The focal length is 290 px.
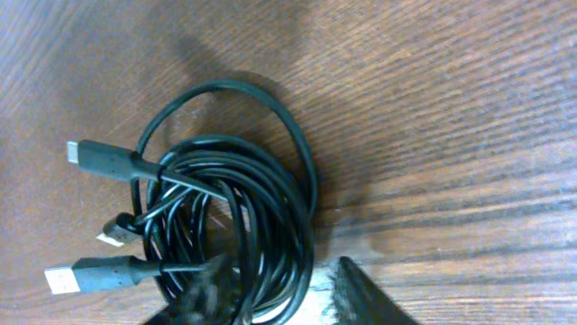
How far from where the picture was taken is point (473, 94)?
78 mm

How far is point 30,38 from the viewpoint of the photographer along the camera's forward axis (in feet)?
0.64

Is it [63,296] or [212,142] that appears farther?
[63,296]

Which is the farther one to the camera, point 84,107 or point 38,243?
point 38,243

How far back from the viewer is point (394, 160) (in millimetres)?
92

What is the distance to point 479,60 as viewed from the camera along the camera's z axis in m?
0.08

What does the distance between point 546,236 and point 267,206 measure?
0.269 ft

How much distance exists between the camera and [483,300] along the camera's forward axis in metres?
0.09

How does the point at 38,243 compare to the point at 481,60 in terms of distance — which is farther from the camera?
the point at 38,243

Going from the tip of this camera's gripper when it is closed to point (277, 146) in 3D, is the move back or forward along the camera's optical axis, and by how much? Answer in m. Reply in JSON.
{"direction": "forward", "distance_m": 0.018}

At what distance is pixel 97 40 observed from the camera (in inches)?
6.21

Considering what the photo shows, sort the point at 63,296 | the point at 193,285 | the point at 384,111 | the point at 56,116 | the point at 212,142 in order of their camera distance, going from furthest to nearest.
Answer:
1. the point at 63,296
2. the point at 56,116
3. the point at 212,142
4. the point at 384,111
5. the point at 193,285

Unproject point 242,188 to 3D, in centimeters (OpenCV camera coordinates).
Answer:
(-1.6, 1.0, 10.9)

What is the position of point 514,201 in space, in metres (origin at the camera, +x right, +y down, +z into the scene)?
(0.062, 0.011, 0.079)

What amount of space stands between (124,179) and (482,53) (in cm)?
12.1

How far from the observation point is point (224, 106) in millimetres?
122

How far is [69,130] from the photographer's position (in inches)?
7.57

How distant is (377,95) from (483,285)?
2.58 inches

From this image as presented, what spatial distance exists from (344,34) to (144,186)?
0.13 meters

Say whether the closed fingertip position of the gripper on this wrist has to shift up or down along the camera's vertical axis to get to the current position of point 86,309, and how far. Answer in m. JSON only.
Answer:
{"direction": "down", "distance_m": 0.085}

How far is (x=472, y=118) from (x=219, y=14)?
0.317ft

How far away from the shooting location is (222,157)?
0.11m

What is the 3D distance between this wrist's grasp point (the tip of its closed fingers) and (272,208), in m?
0.02

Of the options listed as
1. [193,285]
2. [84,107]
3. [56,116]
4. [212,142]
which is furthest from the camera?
[56,116]

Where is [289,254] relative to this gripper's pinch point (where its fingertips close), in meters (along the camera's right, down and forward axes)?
(0.002, -0.001, 0.012)

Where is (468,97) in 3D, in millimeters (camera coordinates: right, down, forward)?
(50, -17, 79)

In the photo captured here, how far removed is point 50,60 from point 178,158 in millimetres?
144
